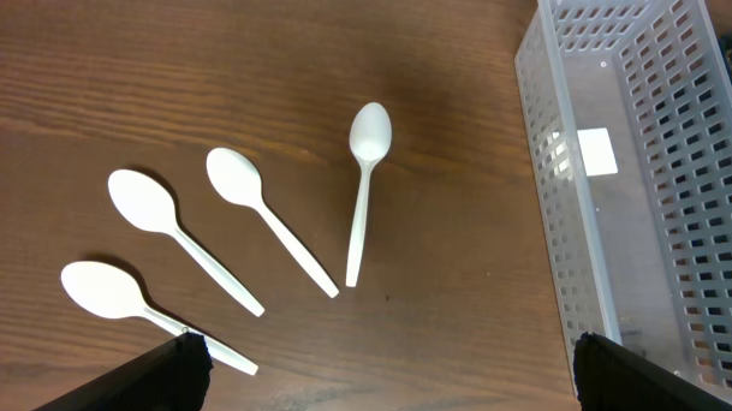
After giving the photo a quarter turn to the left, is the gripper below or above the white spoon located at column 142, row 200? above
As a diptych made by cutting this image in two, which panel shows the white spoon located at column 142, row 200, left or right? left
